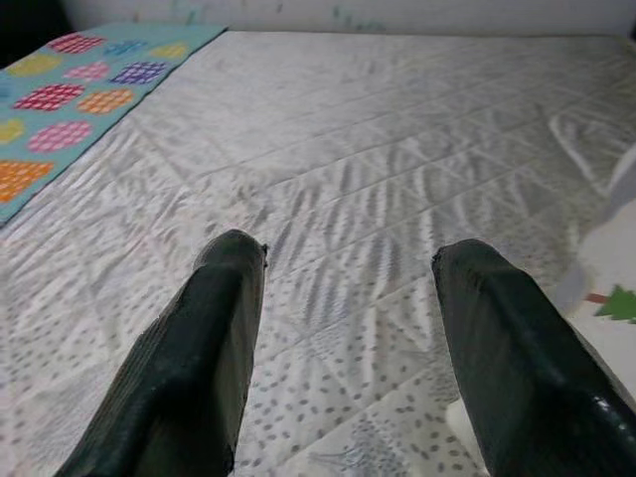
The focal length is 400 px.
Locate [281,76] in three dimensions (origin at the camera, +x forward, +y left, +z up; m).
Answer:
(1.014, 0.094, 0.404)

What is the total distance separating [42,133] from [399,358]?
2.827 feet

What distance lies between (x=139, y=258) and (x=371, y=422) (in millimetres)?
377

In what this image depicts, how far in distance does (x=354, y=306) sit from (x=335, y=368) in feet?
0.274

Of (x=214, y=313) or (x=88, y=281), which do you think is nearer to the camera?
(x=214, y=313)

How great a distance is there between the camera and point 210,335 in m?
0.061

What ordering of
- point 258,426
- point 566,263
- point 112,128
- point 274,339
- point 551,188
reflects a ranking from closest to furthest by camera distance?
point 258,426
point 274,339
point 566,263
point 551,188
point 112,128

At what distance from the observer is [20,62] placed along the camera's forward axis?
1.124 meters

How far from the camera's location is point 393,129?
0.796 metres

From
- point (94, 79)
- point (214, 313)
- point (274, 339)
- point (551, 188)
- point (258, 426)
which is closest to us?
point (214, 313)

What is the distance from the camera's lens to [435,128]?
795 mm

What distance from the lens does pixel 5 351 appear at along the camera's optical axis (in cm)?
46.0

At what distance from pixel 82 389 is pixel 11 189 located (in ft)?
1.545

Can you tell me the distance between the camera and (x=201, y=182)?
690 millimetres

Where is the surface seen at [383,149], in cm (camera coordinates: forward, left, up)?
(74.2, -11.8, 15.9)

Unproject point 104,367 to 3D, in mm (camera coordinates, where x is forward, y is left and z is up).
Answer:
(438, 234, -144)

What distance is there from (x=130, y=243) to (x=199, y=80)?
59.2 centimetres

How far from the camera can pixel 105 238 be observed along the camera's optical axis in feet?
1.948

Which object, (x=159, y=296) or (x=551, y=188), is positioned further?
(x=551, y=188)

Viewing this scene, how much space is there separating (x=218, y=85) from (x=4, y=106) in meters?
0.495

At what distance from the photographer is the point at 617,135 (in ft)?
2.500

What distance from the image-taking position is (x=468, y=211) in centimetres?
60.7

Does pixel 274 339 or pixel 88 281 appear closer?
pixel 274 339
